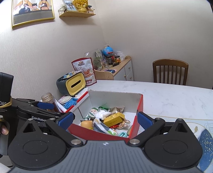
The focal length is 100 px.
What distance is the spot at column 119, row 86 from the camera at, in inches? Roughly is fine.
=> Depth: 27 in.
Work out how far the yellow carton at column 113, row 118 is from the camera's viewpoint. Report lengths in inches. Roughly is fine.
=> Looks like 14 in.
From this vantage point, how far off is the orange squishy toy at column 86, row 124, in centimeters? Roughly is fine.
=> Close to 34 cm.
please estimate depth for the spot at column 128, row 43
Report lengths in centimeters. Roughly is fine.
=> About 114 cm from the camera.
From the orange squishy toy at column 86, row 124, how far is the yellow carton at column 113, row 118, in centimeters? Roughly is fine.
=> Approximately 10 cm.
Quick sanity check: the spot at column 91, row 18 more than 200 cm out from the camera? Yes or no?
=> No
